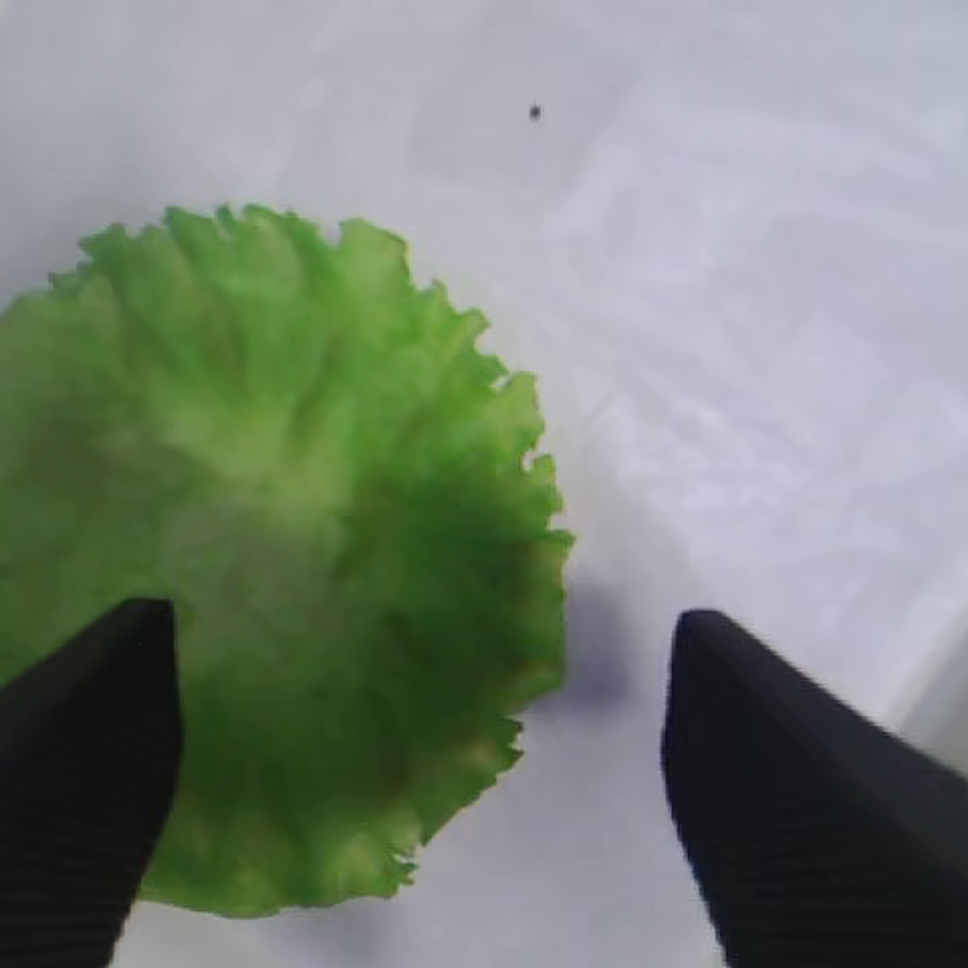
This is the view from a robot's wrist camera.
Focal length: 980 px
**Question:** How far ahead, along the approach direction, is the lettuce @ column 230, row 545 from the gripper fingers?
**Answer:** 4.4 centimetres.

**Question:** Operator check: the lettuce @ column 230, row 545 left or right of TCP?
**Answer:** Left.

